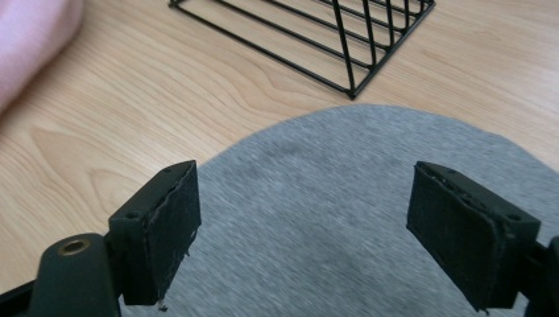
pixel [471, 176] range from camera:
6.4 in.
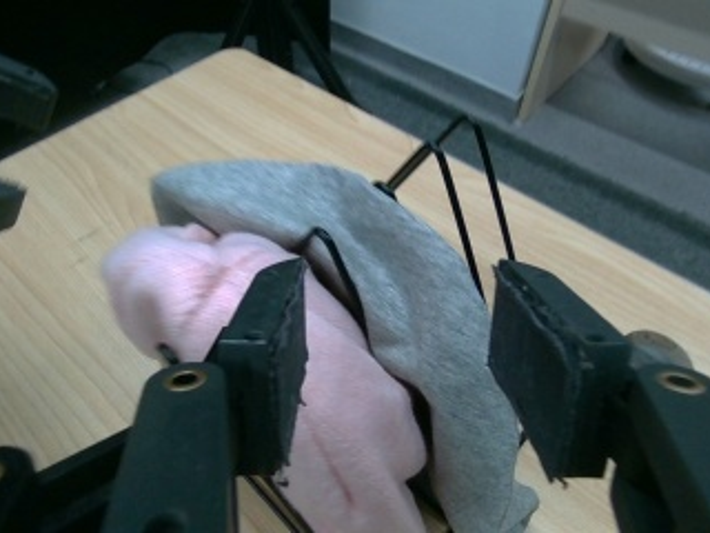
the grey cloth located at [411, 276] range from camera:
6.8 in.
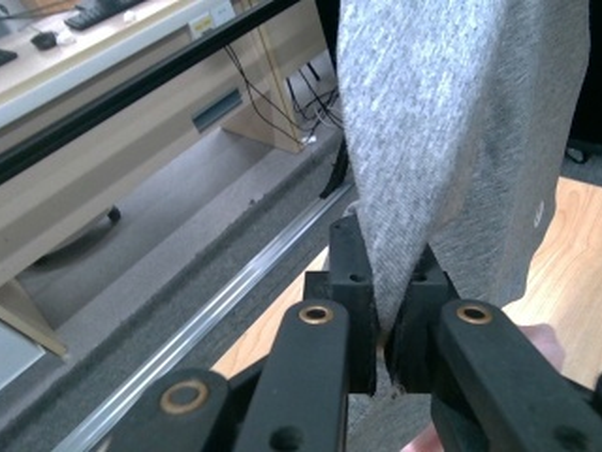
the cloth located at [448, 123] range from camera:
3.0 in.
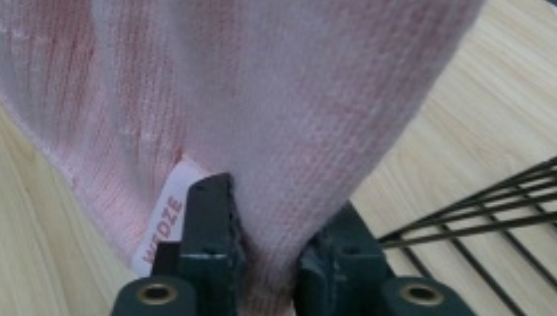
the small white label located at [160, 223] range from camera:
6.2 in.
